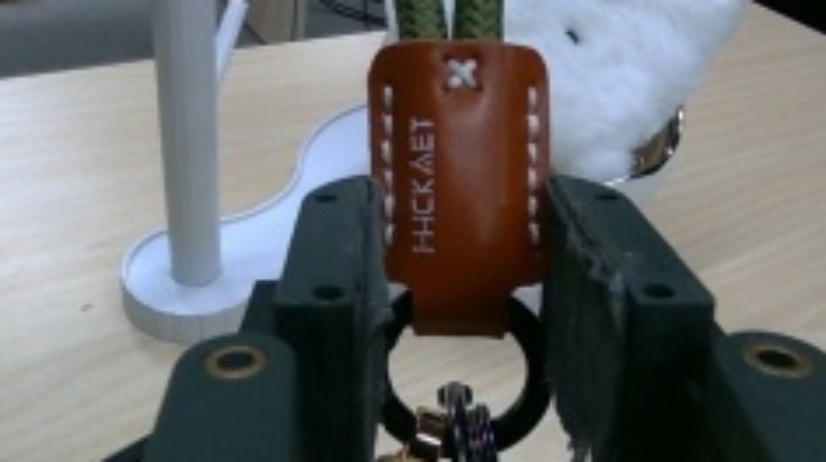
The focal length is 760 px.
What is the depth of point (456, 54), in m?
0.08
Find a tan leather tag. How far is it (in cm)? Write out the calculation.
Location: (456, 89)
Edge pixels: (458, 40), (458, 334)
Span in the image = 334 - 40 = 294 px
Real span ~ 3.4 cm
Distance = focal length * real span / span in the image = 760 * 3.4 / 294 = 8.8 cm
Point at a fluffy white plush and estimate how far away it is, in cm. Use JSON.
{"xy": [624, 1], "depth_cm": 31.6}
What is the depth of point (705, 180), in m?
0.44
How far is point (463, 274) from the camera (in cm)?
8.6
